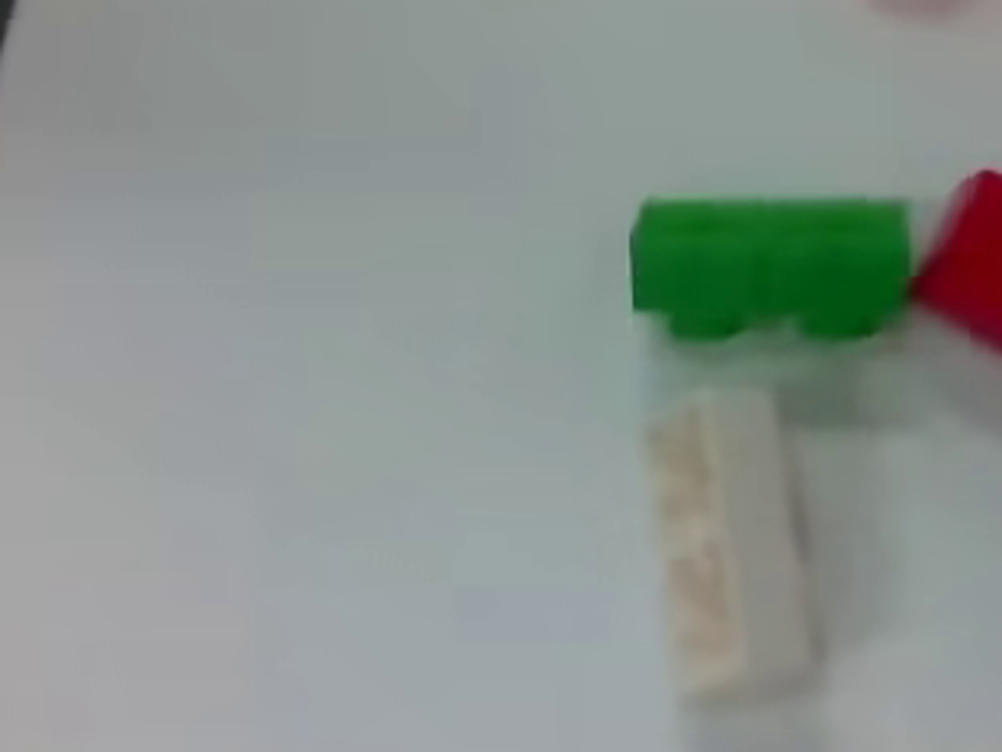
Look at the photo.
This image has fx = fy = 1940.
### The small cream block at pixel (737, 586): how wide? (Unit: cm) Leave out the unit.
1.6

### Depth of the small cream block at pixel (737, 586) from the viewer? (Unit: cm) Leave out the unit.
20.7

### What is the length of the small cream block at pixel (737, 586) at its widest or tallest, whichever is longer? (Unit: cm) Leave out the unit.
3.3

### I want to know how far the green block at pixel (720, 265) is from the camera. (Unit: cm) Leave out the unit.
21.6

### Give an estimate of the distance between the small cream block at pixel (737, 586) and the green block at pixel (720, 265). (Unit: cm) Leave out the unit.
3.6

